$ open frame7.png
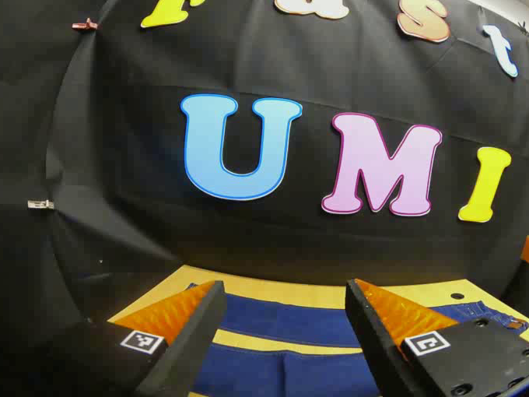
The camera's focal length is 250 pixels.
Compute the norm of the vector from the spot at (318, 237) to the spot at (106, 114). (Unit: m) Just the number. 0.906
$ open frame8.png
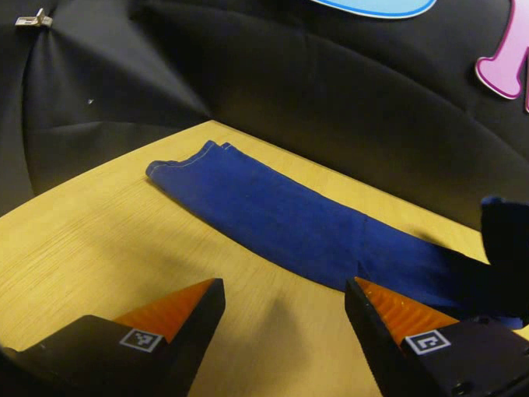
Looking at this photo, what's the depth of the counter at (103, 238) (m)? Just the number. 0.212
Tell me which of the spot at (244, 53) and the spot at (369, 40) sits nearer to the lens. spot at (369, 40)
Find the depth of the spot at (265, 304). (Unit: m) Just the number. 0.209
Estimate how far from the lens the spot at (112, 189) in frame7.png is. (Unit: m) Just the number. 0.793
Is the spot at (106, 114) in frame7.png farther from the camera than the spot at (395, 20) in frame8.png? Yes
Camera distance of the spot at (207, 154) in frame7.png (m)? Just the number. 0.738
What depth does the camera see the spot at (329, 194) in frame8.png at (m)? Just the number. 0.425
